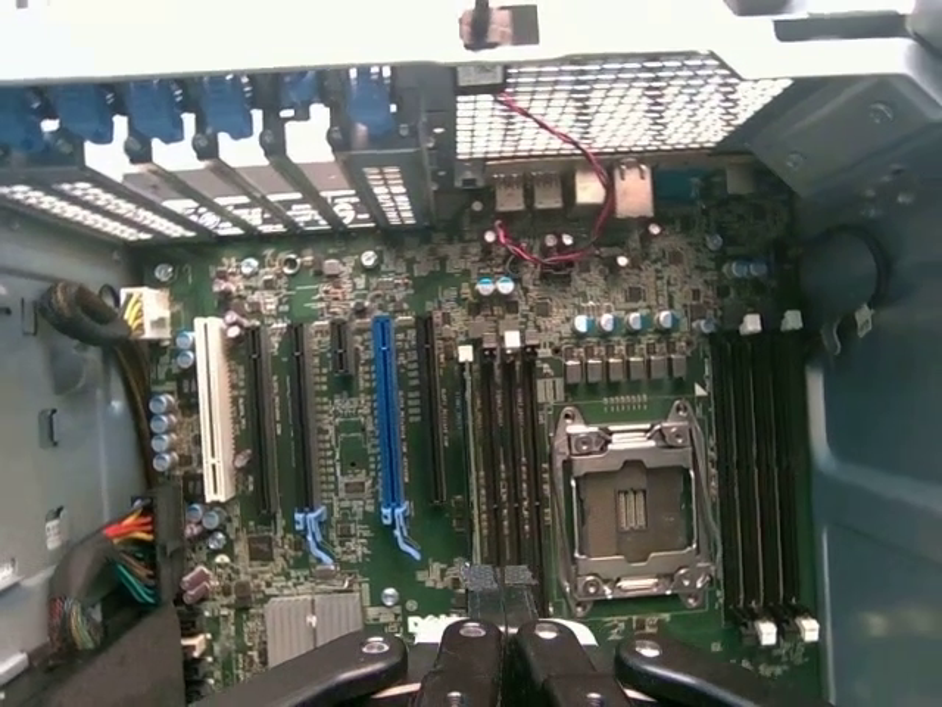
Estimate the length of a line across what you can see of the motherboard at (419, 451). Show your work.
Physical span ≈ 31.2 cm
Edges: (155, 467), (795, 430)
Span in the image = √((795 - 155)² + (467 - 430)²) = 641 px
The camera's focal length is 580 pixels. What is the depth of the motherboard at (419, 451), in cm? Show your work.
Depth = focal length × physical span / span in the image = 580 × 31.2 / 641 = 28.2 cm
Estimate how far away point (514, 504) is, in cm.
28.2
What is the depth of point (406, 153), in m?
0.178
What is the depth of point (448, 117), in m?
0.201
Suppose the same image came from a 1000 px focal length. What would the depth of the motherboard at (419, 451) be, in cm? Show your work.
Depth = focal length × physical span / span in the image = 1000 × 31.2 / 641 = 48.7 cm
